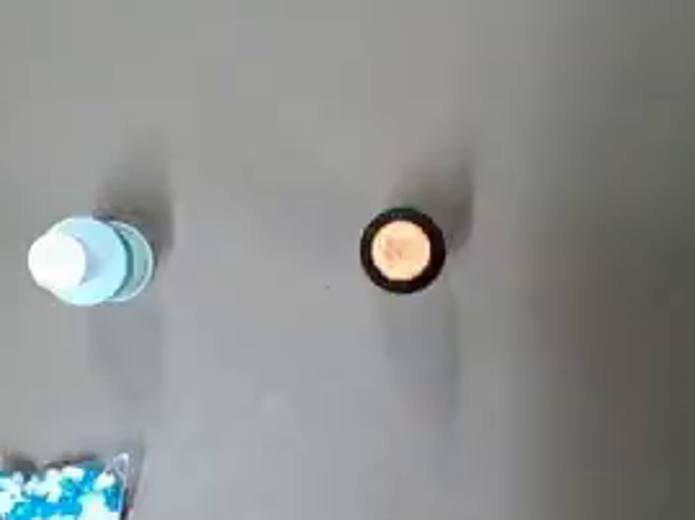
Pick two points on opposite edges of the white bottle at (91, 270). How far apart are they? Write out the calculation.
Actual size ≈ 4.5 cm
Opposite edges: (91, 217), (91, 305)
Size in the image = 305 − 217 = 88 px
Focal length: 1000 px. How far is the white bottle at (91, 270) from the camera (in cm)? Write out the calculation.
Depth = focal length × actual size ÷ size in the image = 1000 × 4.5 ÷ 88 = 51.1 cm
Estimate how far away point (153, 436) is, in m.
0.605
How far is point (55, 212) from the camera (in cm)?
58.9
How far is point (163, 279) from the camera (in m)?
0.593
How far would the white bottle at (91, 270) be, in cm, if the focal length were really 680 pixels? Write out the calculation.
Depth = focal length × actual size ÷ size in the image = 680 × 4.5 ÷ 88 = 34.8 cm
